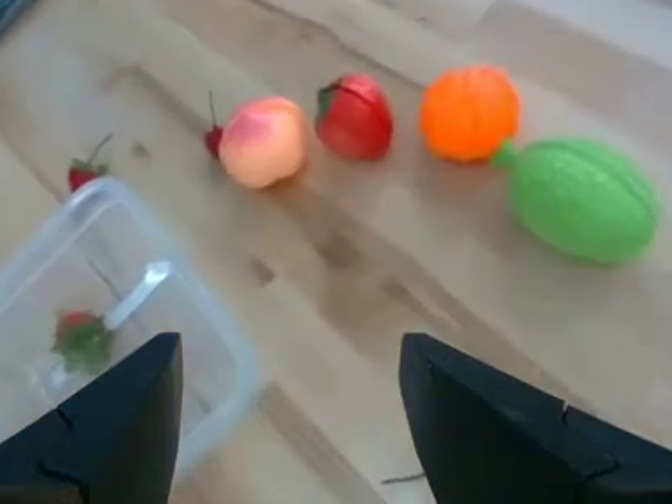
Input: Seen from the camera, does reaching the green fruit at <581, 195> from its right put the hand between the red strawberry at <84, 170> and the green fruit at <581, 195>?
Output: no
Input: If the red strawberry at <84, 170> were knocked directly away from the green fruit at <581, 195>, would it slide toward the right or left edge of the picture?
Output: left
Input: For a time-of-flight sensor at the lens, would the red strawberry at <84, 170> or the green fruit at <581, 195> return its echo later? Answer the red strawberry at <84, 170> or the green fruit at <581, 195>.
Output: the red strawberry
